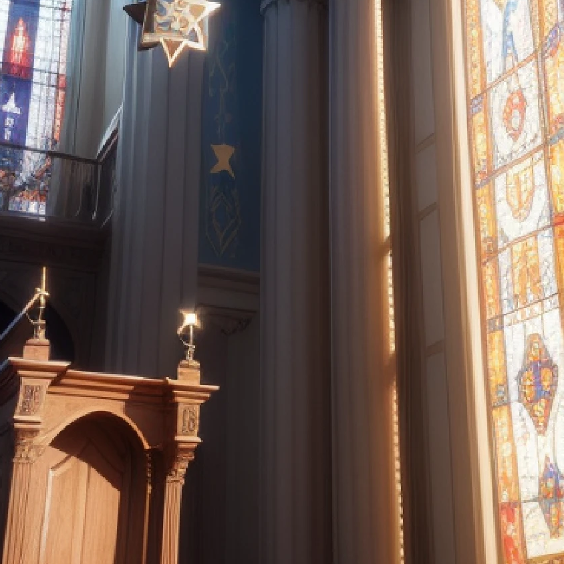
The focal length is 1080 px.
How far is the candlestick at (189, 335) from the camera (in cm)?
553.1
